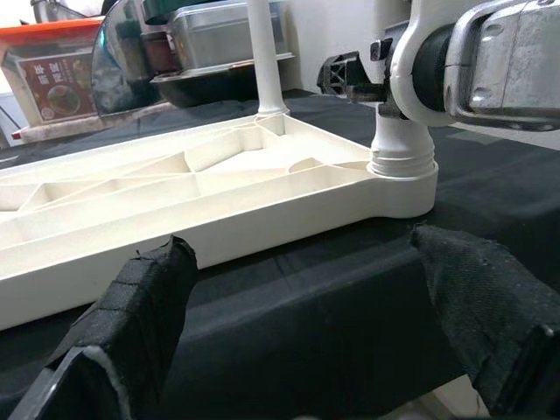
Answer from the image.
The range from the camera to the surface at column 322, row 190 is 0.26 m.
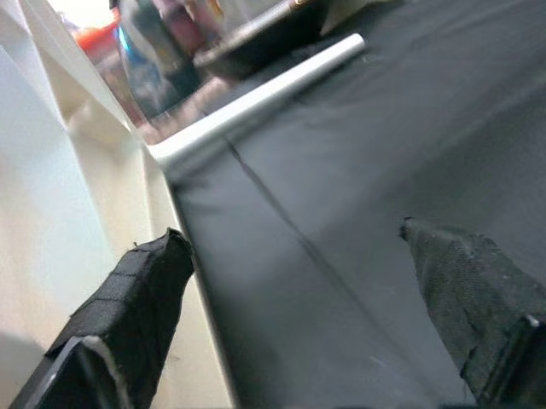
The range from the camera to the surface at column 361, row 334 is 0.17 m.
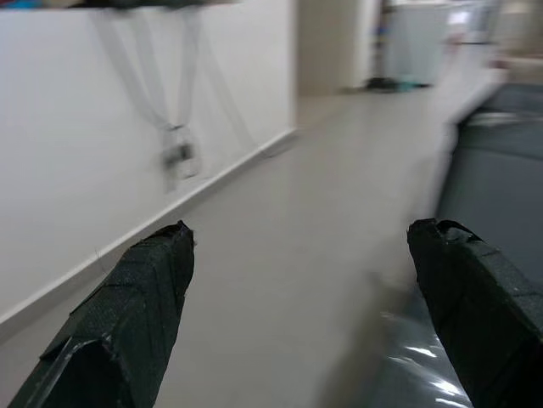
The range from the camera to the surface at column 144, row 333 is 0.07 m.
